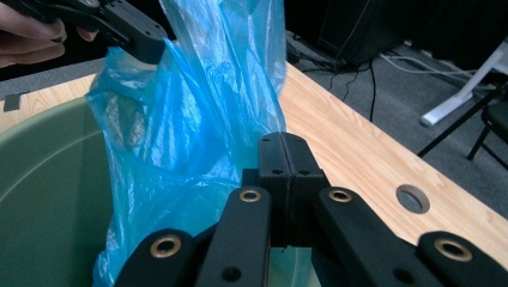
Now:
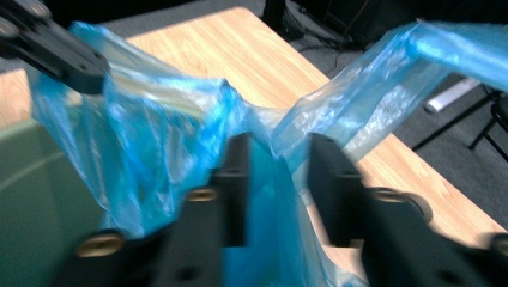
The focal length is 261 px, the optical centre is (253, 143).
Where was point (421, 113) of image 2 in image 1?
[417, 127]
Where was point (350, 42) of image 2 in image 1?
[343, 64]
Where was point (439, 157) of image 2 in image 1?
[439, 168]
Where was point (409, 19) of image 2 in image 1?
[397, 42]
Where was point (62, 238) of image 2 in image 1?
[92, 215]
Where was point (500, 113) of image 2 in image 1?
[491, 119]
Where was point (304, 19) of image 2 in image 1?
[299, 45]
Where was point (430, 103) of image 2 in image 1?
[425, 117]
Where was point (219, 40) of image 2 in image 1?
hidden
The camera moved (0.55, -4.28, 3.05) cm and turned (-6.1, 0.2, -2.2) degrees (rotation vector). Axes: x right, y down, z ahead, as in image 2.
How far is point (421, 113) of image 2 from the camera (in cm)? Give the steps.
In image 1: (417, 127)
Lens distortion: small
With the camera's turn undone = (417, 127) rotated by (6.1, -0.2, 2.2) degrees = (419, 105)
Shift in y = 105 - 113 = -8 px, too small to triangulate
Depth: about 135.9 cm
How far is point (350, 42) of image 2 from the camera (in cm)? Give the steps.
In image 1: (343, 64)
Lens distortion: small
With the camera's turn undone = (343, 64) rotated by (6.1, -0.2, 2.2) degrees = (349, 36)
Shift in y = 36 - 42 = -6 px, too small to triangulate
Depth: about 156.6 cm
